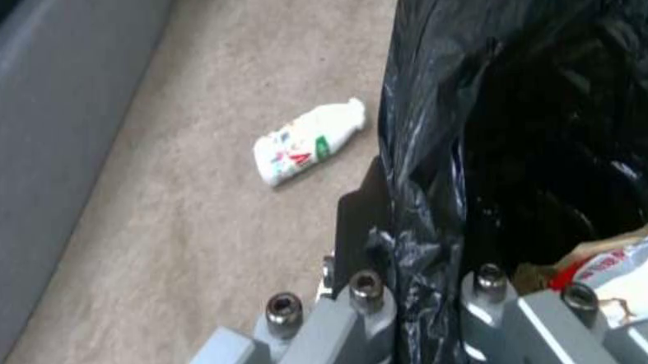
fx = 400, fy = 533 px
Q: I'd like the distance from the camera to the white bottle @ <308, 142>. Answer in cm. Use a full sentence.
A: Along the camera's viewing axis, the white bottle @ <308, 142> is 50.6 cm out.
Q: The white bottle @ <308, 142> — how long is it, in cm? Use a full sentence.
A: Judging from the image, the white bottle @ <308, 142> is about 15.2 cm long.
